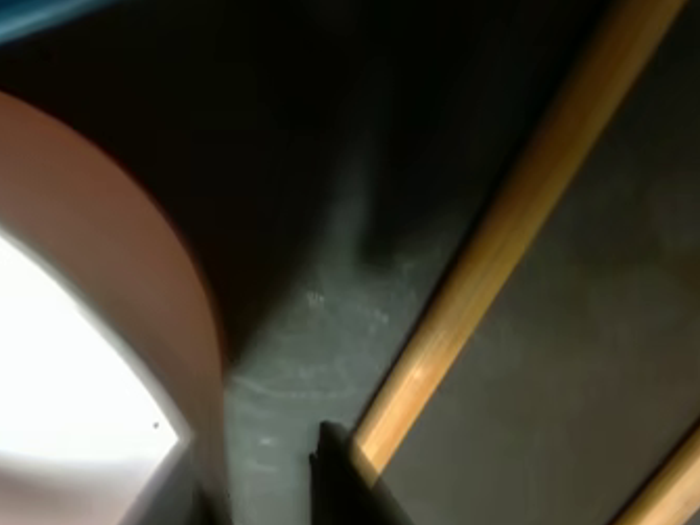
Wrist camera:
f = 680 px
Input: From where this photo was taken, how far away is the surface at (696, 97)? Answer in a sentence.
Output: From the lens, the surface at (696, 97) is about 0.098 m away.
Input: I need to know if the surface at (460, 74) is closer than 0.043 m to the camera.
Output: No.
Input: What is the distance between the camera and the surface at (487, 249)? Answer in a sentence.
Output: The camera sees the surface at (487, 249) at a depth of 0.110 m.
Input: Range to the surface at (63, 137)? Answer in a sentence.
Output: The camera depth at the surface at (63, 137) is 0.101 m.
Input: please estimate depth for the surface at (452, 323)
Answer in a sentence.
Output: The surface at (452, 323) is at a depth of 0.116 m.
